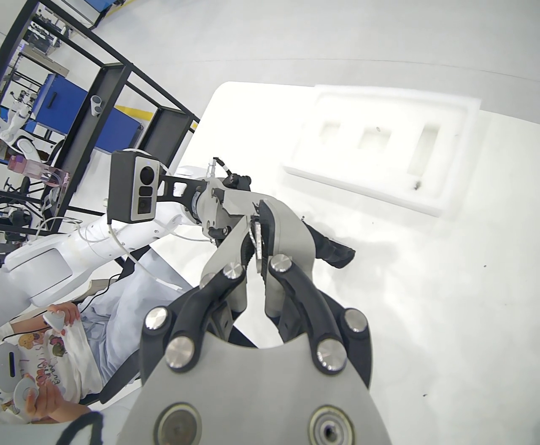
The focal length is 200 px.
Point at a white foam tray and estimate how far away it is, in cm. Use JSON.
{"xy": [456, 110], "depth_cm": 31.1}
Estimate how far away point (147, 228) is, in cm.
33.4
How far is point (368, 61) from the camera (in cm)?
105.9
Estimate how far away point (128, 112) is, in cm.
221.7
